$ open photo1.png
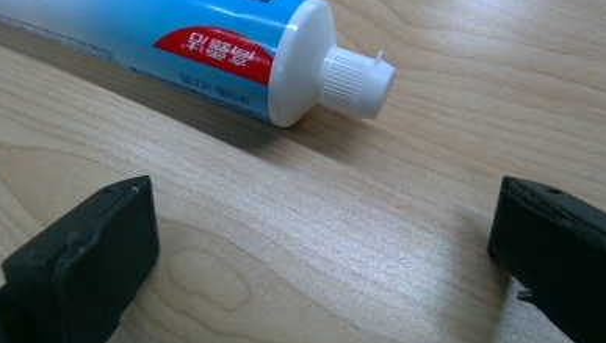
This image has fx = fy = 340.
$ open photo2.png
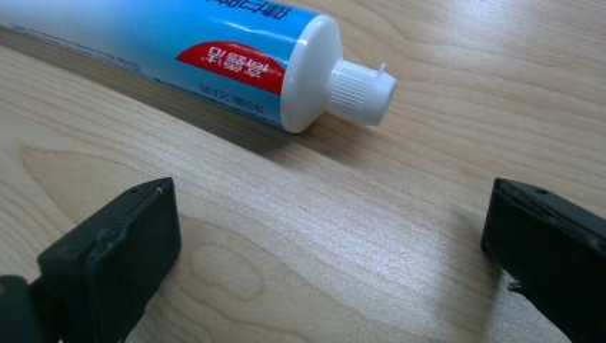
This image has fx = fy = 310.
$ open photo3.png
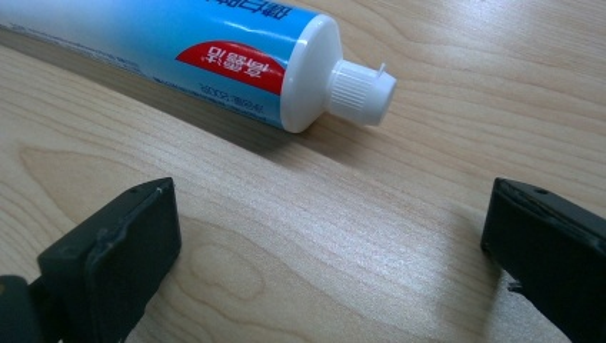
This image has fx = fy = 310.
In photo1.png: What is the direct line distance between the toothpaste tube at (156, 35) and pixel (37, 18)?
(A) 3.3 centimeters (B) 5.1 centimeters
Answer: B
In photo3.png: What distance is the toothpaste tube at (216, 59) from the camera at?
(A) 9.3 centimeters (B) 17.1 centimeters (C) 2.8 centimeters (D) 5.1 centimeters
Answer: A
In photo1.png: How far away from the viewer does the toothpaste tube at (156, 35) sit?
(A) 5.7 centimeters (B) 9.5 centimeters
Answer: B
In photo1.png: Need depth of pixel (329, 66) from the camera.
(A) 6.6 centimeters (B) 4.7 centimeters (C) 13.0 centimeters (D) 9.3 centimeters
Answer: D
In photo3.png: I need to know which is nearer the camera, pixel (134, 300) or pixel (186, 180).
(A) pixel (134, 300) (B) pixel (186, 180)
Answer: A
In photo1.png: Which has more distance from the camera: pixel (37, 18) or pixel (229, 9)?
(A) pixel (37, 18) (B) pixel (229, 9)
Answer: A
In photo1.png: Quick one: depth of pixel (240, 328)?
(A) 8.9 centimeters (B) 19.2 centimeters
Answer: A
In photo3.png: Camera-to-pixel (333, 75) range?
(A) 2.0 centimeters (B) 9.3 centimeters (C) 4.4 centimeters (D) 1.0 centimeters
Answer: B
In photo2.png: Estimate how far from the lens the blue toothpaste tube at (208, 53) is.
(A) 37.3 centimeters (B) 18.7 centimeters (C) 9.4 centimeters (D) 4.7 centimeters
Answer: C
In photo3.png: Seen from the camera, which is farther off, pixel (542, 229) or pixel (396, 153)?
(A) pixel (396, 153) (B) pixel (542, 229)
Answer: A
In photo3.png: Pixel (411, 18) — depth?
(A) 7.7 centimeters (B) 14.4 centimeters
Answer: B
